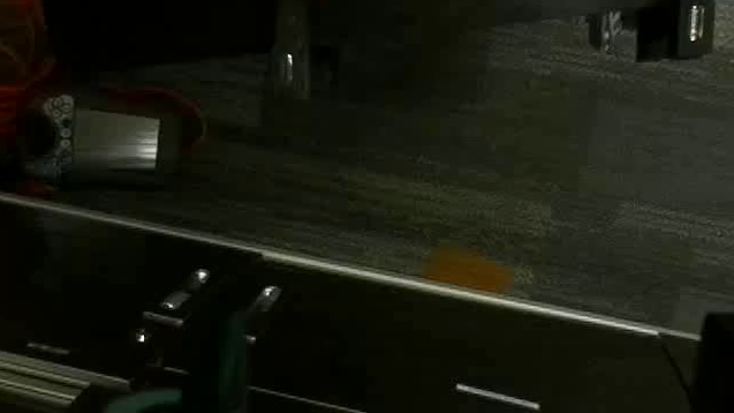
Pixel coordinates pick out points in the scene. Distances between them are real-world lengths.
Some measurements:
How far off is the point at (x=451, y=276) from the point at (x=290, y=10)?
about 0.88 m

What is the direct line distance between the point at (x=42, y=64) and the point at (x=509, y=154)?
about 0.78 m

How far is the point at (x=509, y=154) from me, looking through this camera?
about 1.31 m

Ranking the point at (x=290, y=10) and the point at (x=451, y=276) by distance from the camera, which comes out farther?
the point at (x=451, y=276)

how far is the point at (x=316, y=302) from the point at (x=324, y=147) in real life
about 0.41 m

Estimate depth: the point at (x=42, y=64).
about 1.38 m

